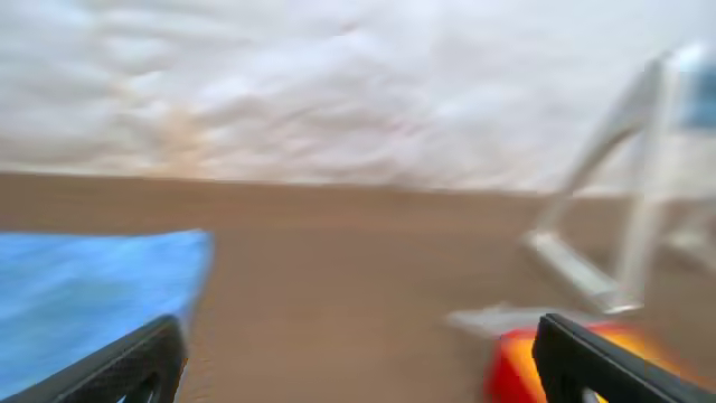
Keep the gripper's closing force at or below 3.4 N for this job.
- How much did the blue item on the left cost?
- I can't tell its price from the photo.
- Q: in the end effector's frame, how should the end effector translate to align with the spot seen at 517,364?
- Right by 113 millimetres / down by 147 millimetres.
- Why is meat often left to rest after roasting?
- So it keeps its juices
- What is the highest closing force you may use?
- The highest closing force I may use is 3.4 N.
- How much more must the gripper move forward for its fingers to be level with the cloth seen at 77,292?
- 176 millimetres.
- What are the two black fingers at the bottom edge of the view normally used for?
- Gripping and holding objects
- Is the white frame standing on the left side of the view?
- No, the white frame is on the right side.
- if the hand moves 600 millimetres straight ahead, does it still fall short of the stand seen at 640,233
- No.
